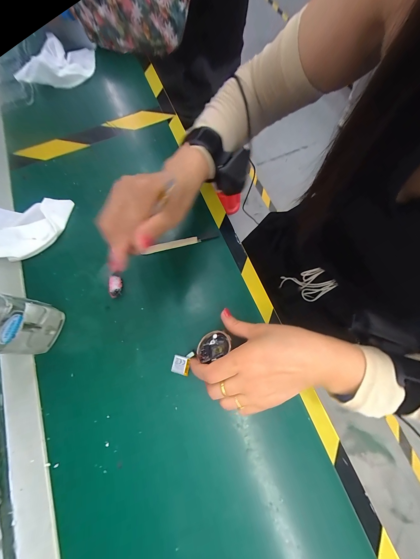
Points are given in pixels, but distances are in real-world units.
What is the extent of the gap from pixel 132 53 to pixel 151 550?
0.831 m

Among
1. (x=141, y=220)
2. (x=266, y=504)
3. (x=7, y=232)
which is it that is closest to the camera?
(x=141, y=220)

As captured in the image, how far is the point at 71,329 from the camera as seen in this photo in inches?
11.14

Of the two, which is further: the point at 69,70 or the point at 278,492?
the point at 69,70

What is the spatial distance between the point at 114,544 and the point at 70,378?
167mm

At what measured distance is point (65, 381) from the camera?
26.4cm

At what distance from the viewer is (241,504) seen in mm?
223

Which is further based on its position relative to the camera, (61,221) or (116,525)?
(61,221)

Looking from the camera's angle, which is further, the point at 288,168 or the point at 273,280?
the point at 288,168

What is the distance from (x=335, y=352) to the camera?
0.202m

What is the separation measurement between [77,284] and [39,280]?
5.6cm

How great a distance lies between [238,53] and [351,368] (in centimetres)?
82.7

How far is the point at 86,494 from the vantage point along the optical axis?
227 mm

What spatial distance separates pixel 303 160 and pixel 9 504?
167.0cm

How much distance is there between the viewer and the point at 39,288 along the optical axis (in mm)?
300

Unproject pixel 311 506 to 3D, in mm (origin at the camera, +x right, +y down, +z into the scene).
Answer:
(100, 224, 216)

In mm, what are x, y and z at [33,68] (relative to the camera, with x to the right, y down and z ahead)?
(-319, -381, 395)

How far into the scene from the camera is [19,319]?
21.8cm

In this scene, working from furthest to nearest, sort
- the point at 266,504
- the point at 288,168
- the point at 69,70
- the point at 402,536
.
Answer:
1. the point at 288,168
2. the point at 402,536
3. the point at 69,70
4. the point at 266,504

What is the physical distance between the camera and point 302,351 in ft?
0.668

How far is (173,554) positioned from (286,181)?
155.3 cm

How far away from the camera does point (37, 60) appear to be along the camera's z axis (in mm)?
395

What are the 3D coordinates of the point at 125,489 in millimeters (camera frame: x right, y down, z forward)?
(-88, 218, 228)
